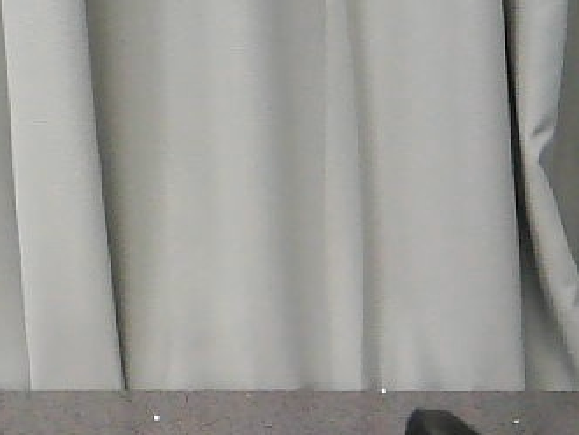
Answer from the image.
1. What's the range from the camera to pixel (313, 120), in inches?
Maybe 30.3 in.
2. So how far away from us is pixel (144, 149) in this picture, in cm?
About 78.2 cm.
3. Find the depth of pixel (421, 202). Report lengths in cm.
Roughly 79.4 cm.
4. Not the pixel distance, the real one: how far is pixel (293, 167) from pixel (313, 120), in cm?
Best guess: 4.5 cm.
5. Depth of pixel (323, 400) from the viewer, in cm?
Somewhere near 81.5 cm.
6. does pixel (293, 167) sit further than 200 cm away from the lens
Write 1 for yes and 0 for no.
0
